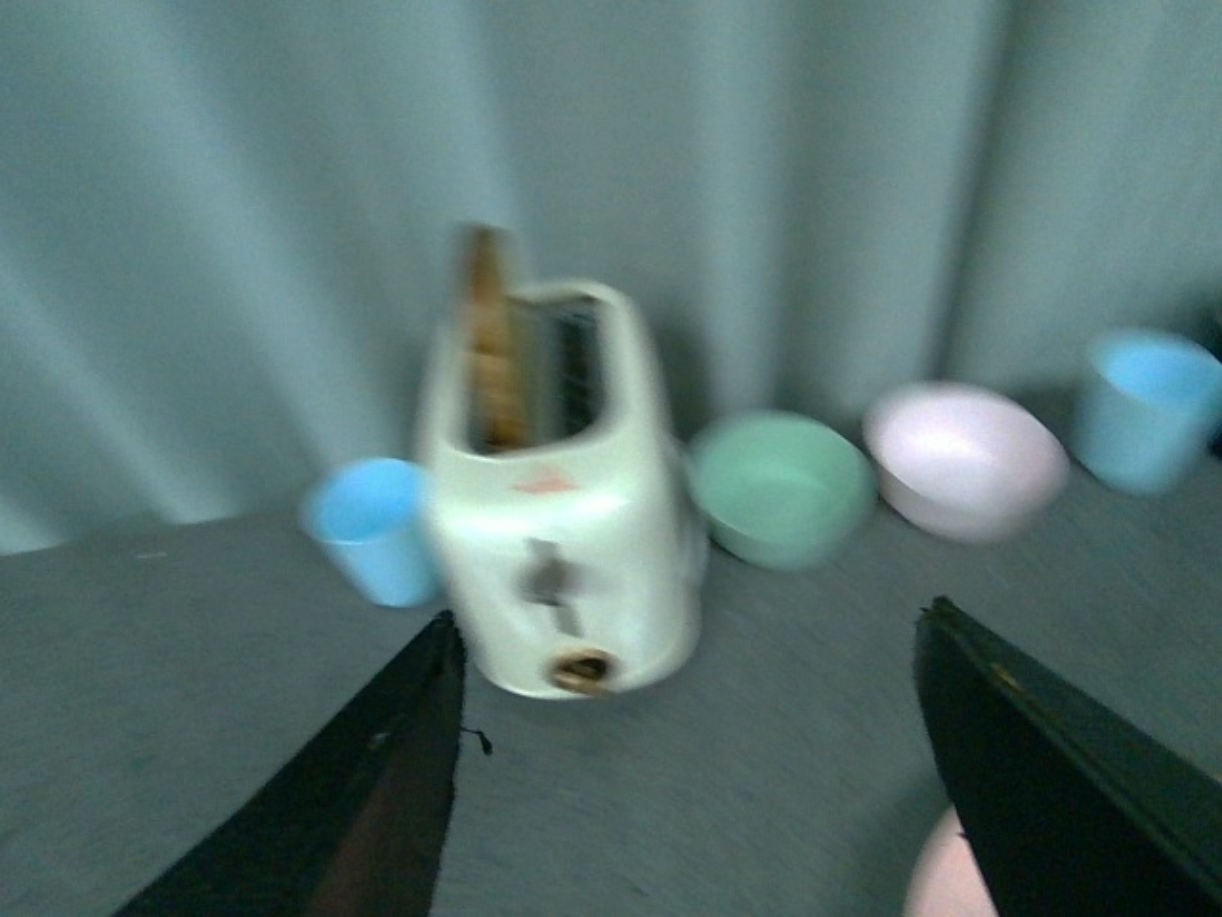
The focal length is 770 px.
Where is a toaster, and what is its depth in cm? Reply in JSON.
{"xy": [569, 543], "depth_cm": 36.2}
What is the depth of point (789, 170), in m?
0.476
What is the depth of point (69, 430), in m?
0.570
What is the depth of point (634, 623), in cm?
41.0
